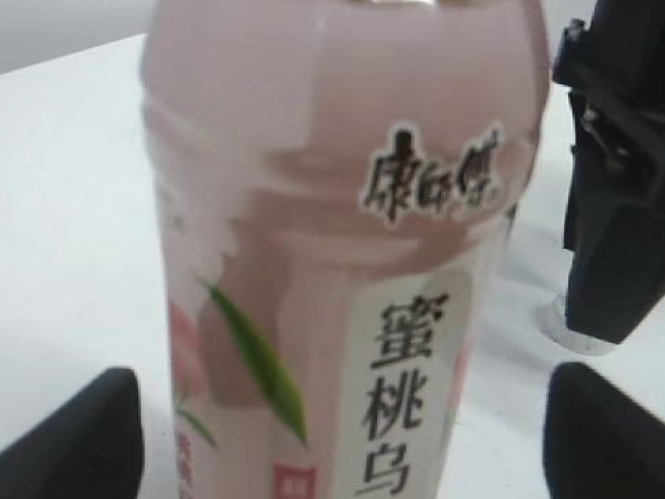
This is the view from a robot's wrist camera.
Q: Looking at this photo, what's the depth of pixel <513, 333>?
A: approx. 27.6 cm
Q: Determine the distance from pixel <38, 72> to pixel <649, 343>.
A: approx. 39.3 cm
Q: What distance is pixel <610, 389> from the camera at?
A: approx. 10.7 cm
Q: Estimate depth: pixel <29, 353>.
A: approx. 24.3 cm
